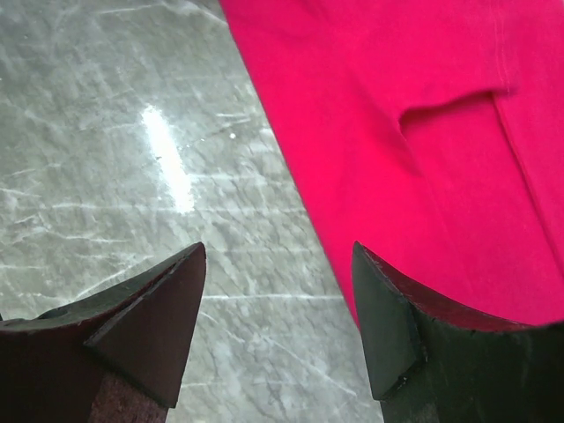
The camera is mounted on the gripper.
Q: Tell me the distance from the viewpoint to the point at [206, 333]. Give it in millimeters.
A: 300 mm
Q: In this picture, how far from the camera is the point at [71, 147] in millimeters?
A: 306 mm
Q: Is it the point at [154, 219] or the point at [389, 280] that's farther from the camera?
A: the point at [154, 219]
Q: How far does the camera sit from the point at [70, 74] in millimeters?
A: 307 mm
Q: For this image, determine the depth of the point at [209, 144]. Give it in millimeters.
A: 302 mm
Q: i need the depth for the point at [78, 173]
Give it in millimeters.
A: 306 mm
